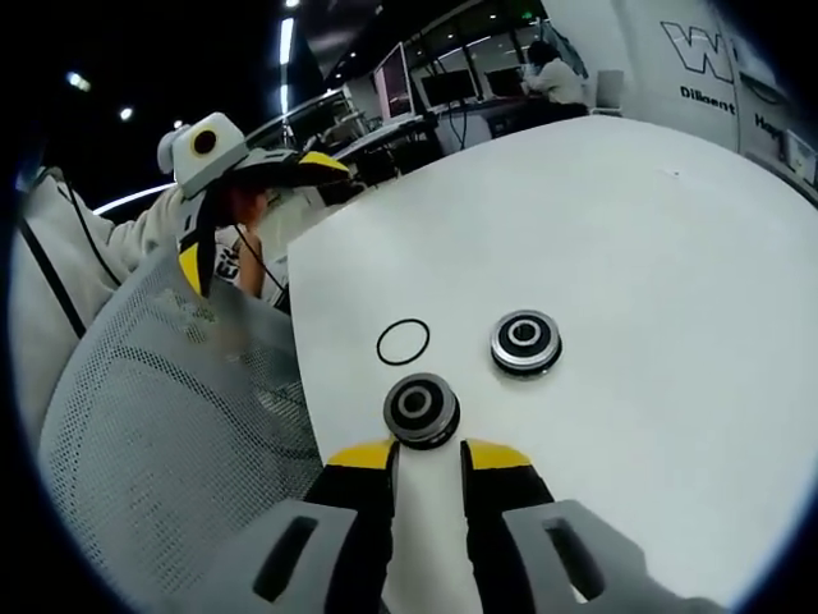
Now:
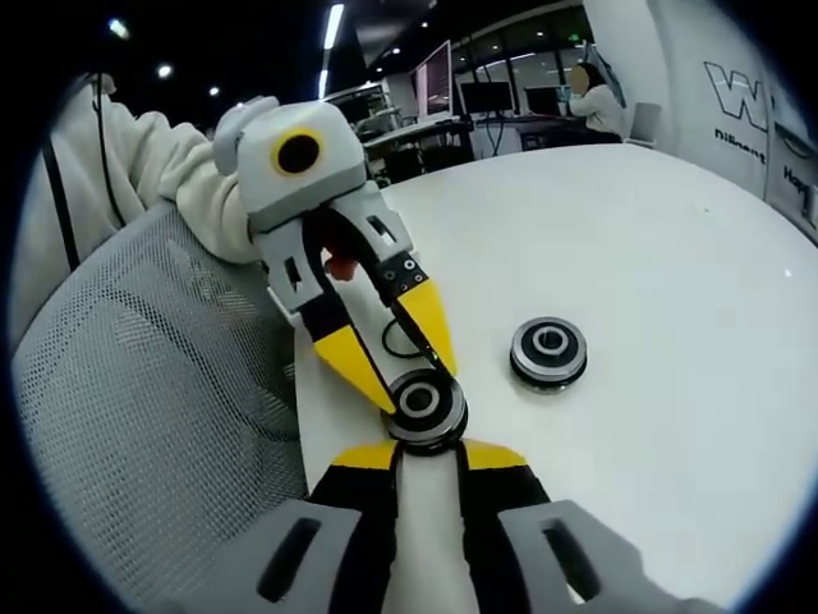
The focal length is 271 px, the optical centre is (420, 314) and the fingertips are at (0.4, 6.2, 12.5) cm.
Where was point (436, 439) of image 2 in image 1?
[431, 435]
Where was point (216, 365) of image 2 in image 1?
[229, 400]
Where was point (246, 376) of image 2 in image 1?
[258, 406]
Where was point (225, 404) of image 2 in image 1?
[244, 434]
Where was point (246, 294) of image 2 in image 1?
[245, 327]
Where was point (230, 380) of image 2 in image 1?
[244, 411]
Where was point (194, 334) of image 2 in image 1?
[204, 375]
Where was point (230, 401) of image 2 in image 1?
[248, 430]
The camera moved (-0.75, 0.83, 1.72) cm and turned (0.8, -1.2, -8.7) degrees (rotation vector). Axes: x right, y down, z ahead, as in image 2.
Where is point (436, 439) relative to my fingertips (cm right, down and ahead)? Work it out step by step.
Same point in image 1: (431, 435)
Lens distortion: small
Without the rotation = (431, 435) rotated by (-0.8, 1.2, 8.7) degrees = (418, 440)
Disparity in x = 418 - 436 = -18 px
Pixels from centre = 418 - 420 = -2 px
Depth = (focal length × move right - pixels from centre × move ahead) / disparity = (271 × (-0.75) - (-2) × 1.72) / (-18) = (-203.25 - (-3.44)) / (-18) = -199.81 / (-18) = 11.1 cm
Right of the camera ≈ 0.7 cm
Down from the camera ≈ 5.5 cm
Offset = (right, down, depth) - fingertips = (0.7, 5.5, 11.1) - (0.4, 6.2, 12.5) = (0.3, -0.7, -1.4) cm
Between the fingers? yes
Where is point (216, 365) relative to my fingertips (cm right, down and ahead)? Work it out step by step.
Same point in image 1: (229, 400)
Lens distortion: too large to triangulate
Depth by eye ≈ 15.3 cm
Right of the camera ≈ -14.8 cm
Down from the camera ≈ 3.7 cm
Offset = (right, down, depth) - fingertips = (-14.8, 3.7, 15.3) - (0.4, 6.2, 12.5) = (-15.2, -2.5, 2.8) cm
Between the fingers? no
